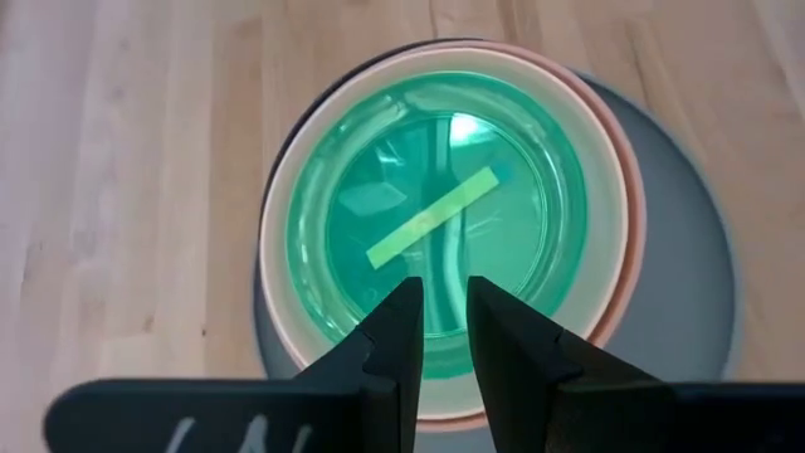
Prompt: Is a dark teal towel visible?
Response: no

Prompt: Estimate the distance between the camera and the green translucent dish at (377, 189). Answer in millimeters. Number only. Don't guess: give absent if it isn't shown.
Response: 227

